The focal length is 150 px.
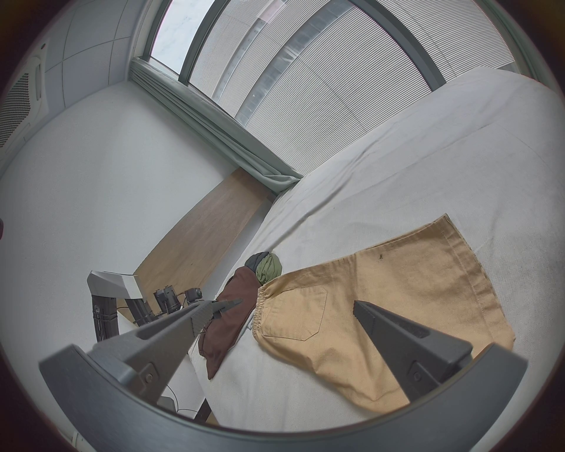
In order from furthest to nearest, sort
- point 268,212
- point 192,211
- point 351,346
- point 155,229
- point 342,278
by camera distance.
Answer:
point 268,212, point 192,211, point 155,229, point 342,278, point 351,346

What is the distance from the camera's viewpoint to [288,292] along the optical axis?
0.37 m

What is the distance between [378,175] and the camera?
433 mm

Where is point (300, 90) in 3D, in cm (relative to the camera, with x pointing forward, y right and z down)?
(85.3, 12.7, -96.8)

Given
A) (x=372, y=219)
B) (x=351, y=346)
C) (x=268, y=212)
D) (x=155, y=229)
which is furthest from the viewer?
(x=268, y=212)

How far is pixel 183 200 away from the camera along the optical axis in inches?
39.42

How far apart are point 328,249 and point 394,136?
0.58 metres

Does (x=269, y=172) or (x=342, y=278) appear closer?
(x=342, y=278)

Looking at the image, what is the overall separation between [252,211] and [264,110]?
2.769ft

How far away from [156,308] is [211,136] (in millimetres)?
1397

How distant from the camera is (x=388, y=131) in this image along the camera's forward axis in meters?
0.58

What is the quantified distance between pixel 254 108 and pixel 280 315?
1381 mm

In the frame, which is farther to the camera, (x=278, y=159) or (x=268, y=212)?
(x=268, y=212)

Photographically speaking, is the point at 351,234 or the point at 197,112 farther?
the point at 197,112

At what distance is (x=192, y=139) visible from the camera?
1206mm

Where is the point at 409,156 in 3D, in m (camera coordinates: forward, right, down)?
(0.358, 0.392, -0.216)

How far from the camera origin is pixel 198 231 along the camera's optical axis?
974mm

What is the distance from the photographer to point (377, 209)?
0.35 m

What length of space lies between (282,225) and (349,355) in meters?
0.69

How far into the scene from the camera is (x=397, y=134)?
0.50 meters

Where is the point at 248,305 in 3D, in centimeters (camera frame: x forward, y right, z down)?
(46.9, -11.3, 26.2)

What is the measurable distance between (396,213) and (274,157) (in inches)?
44.73

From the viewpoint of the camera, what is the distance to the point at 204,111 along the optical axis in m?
1.04
